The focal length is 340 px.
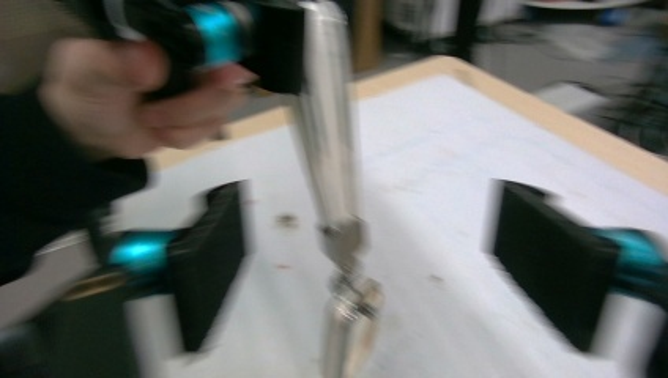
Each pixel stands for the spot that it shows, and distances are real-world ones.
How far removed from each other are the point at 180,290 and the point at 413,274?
25.7cm

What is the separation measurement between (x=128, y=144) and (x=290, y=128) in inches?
11.90

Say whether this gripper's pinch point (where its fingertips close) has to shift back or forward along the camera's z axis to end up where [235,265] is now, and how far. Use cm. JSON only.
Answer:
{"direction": "back", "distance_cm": 2.7}

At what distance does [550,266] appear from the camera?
0.240 ft

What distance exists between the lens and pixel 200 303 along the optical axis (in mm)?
67

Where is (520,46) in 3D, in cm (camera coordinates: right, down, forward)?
(114.1, -86.7, 207.5)

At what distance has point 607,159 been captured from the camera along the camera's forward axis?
396 millimetres

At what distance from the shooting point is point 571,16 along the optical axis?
2.327m

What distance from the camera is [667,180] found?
1.194 ft

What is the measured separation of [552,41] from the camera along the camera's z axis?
2077mm

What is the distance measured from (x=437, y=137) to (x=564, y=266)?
38.3 cm

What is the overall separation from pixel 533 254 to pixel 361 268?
0.235 meters

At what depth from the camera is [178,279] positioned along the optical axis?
0.064 meters

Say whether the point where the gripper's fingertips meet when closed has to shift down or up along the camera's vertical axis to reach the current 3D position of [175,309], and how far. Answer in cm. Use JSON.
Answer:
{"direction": "down", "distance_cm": 1.7}

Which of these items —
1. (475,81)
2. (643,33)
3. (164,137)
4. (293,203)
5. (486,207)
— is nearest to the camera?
(164,137)

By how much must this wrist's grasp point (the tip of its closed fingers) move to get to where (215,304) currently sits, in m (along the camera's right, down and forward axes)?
(-0.034, 0.018, -0.039)

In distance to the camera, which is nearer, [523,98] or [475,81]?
[523,98]

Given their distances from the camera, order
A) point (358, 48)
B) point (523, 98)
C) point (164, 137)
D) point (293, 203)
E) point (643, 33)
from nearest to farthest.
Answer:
point (164, 137), point (293, 203), point (523, 98), point (358, 48), point (643, 33)

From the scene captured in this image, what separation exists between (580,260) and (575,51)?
2.456 meters

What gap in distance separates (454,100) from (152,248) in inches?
19.59

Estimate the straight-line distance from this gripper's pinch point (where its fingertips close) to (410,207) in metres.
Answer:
0.251

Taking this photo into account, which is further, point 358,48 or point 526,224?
point 358,48

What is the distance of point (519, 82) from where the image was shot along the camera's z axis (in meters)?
1.766

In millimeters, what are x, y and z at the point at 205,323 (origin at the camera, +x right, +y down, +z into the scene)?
(-26, 27, 69)

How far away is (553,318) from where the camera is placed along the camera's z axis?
0.072m

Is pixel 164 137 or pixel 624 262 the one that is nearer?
pixel 624 262

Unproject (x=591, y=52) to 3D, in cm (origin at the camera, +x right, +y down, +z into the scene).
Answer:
(146.1, -76.9, 192.5)
